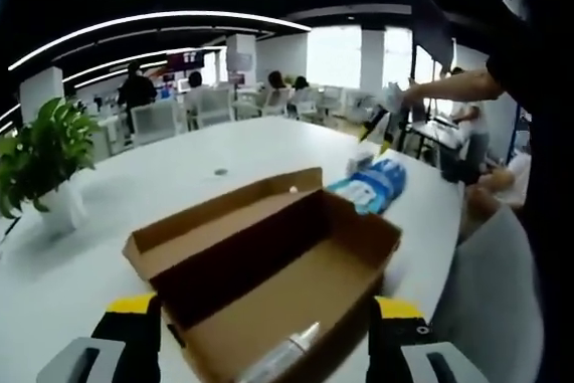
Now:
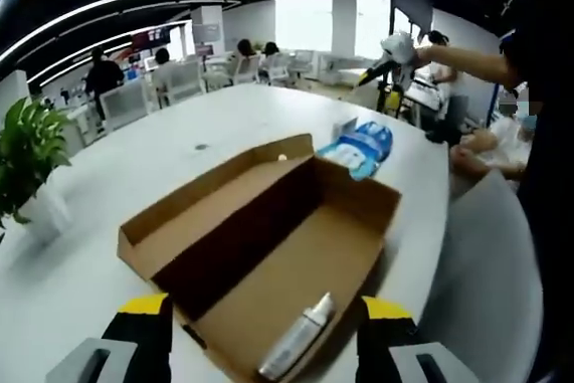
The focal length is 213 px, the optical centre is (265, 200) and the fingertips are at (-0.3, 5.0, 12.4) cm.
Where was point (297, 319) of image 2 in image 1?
[283, 342]
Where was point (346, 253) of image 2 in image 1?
[340, 286]
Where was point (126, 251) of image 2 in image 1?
[132, 253]
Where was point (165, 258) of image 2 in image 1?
[166, 265]
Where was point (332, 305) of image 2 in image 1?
[318, 333]
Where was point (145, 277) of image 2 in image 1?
[144, 278]
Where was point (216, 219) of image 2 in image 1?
[221, 236]
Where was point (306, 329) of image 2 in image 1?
[290, 352]
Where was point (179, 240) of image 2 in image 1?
[184, 251]
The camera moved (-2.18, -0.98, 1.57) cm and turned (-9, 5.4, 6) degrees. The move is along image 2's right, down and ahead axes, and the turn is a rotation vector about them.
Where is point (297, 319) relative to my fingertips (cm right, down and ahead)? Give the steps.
Match in image 1: (283, 342)
Lens distortion: too large to triangulate
Depth by eye ~ 22.6 cm
Right of the camera ~ 3.8 cm
Down from the camera ~ 14.3 cm
From the fingertips = (right, down, depth) - fingertips = (3.8, 14.3, 22.6) - (-0.3, 5.0, 12.4) = (4.1, 9.3, 10.2) cm
If I closed now, would that point be between the fingertips? no
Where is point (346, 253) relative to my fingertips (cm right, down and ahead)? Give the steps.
Match in image 1: (340, 286)
Lens distortion: too large to triangulate
Depth by eye ~ 29.3 cm
Right of the camera ~ 11.9 cm
Down from the camera ~ 7.8 cm
From the fingertips = (right, down, depth) - fingertips = (11.9, 7.8, 29.3) - (-0.3, 5.0, 12.4) = (12.2, 2.8, 16.9) cm
If I closed now, would that point be between the fingertips? no
